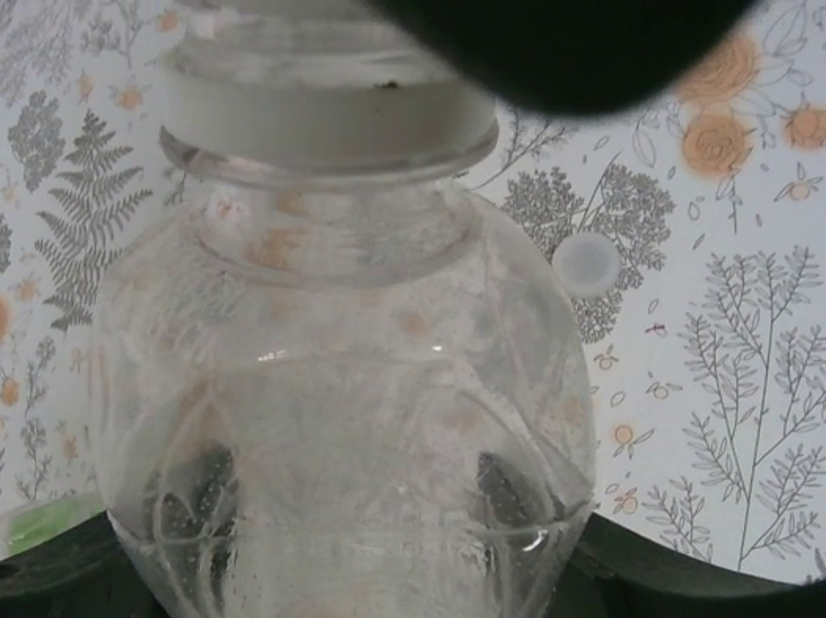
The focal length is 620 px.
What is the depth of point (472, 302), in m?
0.331
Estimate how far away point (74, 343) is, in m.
0.426
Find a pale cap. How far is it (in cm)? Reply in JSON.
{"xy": [587, 263], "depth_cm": 31.1}
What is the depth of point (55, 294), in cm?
43.4
